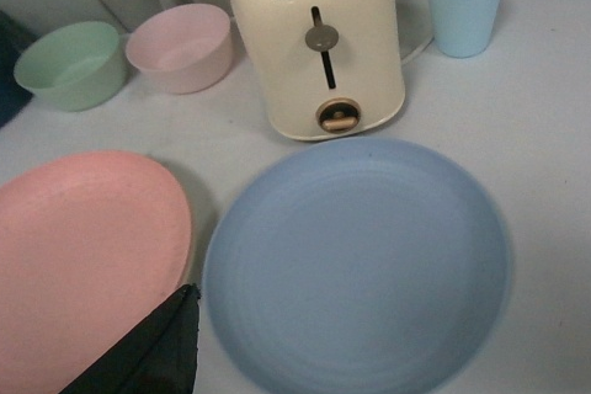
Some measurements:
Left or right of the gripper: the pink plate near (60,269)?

left

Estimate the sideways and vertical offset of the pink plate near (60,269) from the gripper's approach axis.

left by 0.247 metres / down by 0.207 metres

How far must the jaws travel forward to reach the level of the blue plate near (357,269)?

0.216 metres

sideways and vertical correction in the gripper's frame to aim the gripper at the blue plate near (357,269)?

right by 0.006 metres / down by 0.180 metres

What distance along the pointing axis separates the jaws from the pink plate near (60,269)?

0.244 metres

